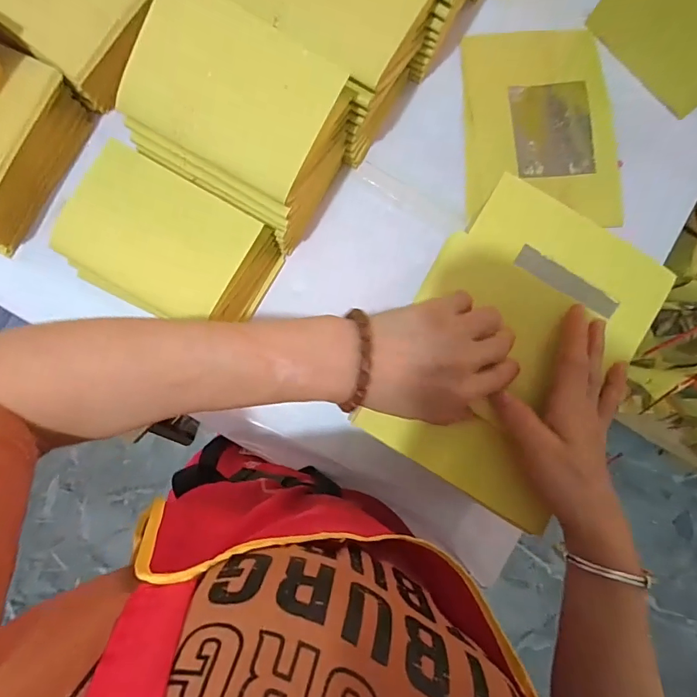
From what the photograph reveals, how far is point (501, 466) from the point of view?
1.017ft

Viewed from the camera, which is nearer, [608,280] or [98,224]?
[608,280]

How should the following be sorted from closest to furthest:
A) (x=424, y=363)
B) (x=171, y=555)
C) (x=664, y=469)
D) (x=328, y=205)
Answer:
(x=171, y=555) → (x=424, y=363) → (x=328, y=205) → (x=664, y=469)

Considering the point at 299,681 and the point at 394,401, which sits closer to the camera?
the point at 299,681

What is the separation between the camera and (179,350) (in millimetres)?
232

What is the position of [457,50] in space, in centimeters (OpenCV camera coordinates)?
(12.0, -32.9, 49.0)

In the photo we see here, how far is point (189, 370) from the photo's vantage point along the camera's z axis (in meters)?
0.232

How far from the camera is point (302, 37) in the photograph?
17.85 inches

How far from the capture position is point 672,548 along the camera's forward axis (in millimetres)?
1429

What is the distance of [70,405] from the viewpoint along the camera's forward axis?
220mm

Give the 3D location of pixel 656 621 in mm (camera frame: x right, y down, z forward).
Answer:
(1009, 897, 1455)

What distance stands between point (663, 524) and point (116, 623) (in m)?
1.741

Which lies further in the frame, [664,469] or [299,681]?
[664,469]

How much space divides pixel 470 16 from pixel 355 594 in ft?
1.933

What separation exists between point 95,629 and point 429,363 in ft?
0.651

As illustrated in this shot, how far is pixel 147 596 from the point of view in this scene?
0.581 ft

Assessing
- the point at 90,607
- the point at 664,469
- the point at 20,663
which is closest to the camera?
the point at 20,663

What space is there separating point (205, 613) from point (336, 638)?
0.050m

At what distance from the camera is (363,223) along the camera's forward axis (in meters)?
0.476

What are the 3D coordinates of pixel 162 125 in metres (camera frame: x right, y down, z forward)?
(-0.163, -0.195, 0.388)

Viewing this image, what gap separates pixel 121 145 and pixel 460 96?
0.351 meters

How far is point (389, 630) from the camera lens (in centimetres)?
18.0

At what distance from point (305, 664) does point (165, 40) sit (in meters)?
0.436
